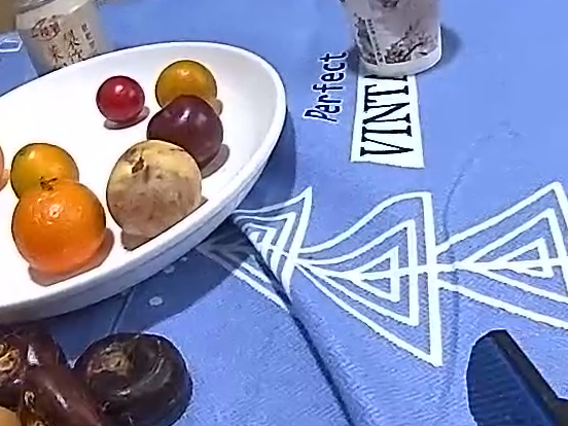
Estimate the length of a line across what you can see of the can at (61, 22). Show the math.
Actual span ≈ 6.0 cm
Endpoints: (20, 36), (96, 11)
Apparent span = √((96 - 20)² + (36 - 11)²) = 80 px
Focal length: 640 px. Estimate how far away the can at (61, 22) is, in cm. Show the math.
Distance from the camera = focal length × actual span / apparent span = 640 × 6.0 / 80 = 48.0 cm
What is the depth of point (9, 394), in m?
0.23
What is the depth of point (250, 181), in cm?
27.8
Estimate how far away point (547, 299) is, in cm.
20.7
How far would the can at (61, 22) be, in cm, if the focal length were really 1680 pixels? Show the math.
Distance from the camera = focal length × actual span / apparent span = 1680 × 6.0 / 80 = 126.0 cm
